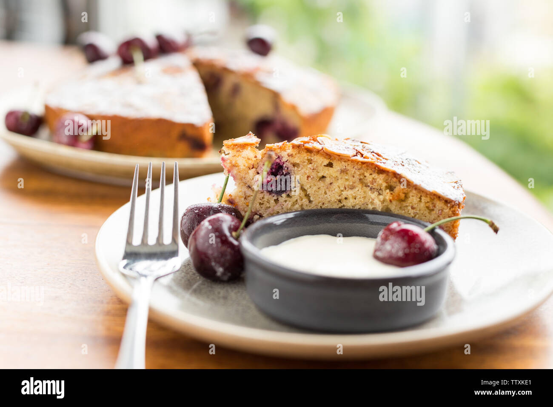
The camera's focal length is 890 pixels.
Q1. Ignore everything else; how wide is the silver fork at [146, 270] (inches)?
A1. 0.9 in.

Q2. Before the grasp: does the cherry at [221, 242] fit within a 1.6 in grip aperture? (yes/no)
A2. Yes.

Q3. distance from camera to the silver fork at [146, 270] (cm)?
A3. 38.9 cm.

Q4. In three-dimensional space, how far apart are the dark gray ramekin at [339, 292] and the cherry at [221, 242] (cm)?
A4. 7.1 cm.

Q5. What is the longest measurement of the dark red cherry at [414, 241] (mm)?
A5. 51 mm.

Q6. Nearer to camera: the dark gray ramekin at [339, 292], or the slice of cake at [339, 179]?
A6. The dark gray ramekin.

